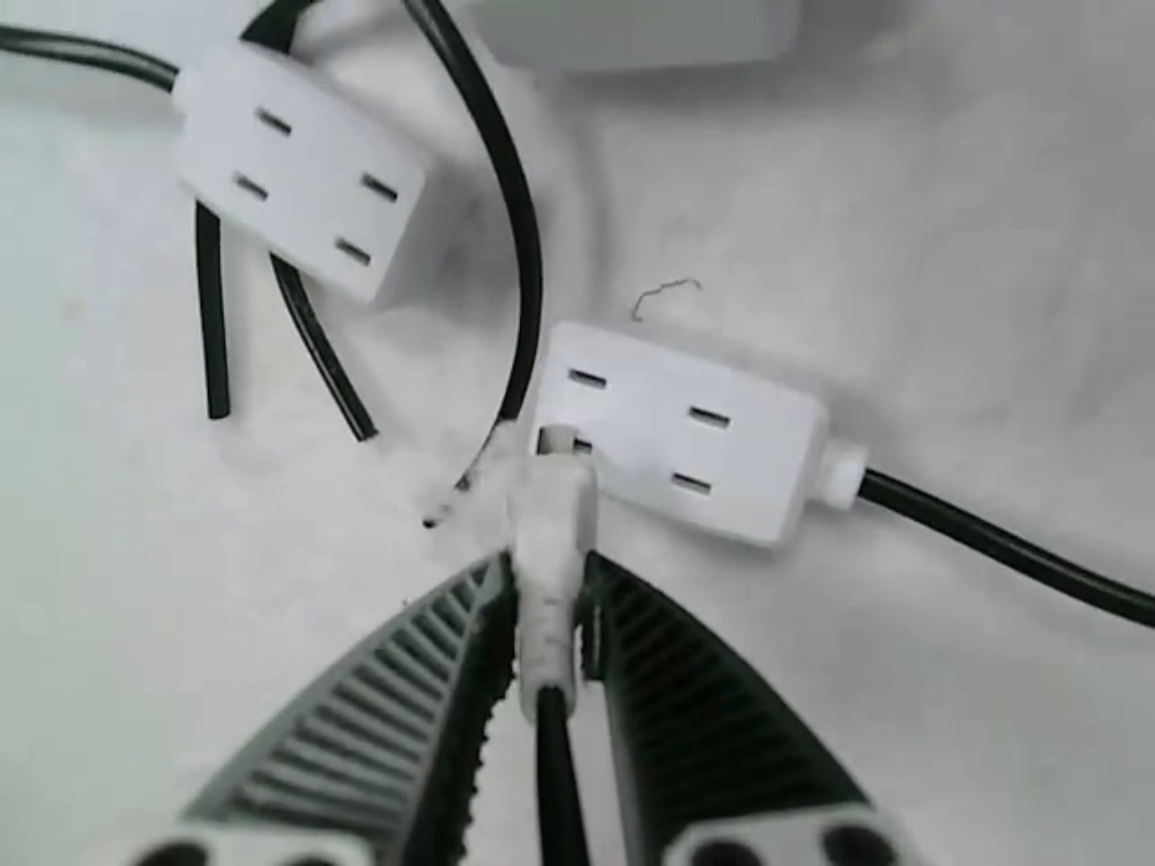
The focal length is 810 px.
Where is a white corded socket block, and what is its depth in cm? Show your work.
Position in the image: (724, 450)
Edge pixels: (540, 391), (856, 493)
Size in the image = √((856 − 540)² + (493 − 391)²) = 332 px
Real size ≈ 5.8 cm
Distance from the camera = focal length × real size ÷ size in the image = 810 × 5.8 ÷ 332 = 14.2 cm
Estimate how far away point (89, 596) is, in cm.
22.1
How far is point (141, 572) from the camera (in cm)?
21.2
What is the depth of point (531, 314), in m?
0.149
